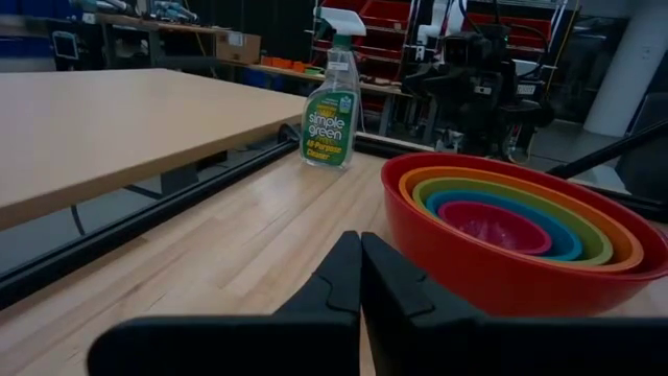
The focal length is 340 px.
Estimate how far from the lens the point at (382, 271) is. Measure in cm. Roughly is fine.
Looks like 8 centimetres.

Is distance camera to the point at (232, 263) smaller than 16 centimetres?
no

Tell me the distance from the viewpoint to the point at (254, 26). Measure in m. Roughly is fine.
Around 4.46 metres.

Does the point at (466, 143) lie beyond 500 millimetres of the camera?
yes

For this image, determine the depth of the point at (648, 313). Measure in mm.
The point at (648, 313) sits about 379 millimetres away.

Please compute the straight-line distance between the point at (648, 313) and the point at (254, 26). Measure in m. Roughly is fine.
roughly 4.92 metres

